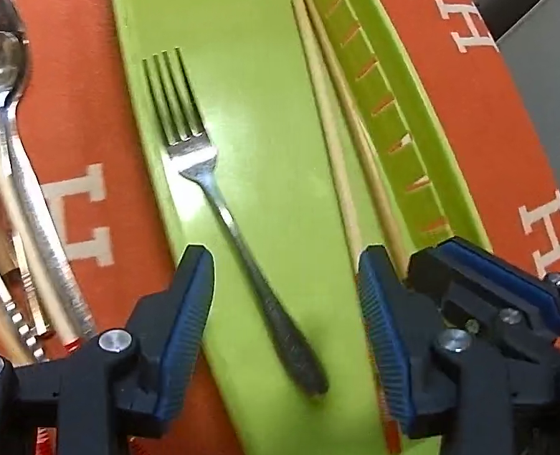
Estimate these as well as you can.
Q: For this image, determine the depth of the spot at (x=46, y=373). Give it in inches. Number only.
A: 3.1
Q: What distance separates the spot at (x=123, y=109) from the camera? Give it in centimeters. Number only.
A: 18.8
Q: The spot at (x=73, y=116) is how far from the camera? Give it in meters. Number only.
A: 0.181
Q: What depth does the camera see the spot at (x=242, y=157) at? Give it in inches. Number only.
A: 7.7
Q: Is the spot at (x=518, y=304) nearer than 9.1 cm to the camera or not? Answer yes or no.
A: No.
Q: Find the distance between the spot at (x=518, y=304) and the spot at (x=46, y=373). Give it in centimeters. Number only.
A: 12.5
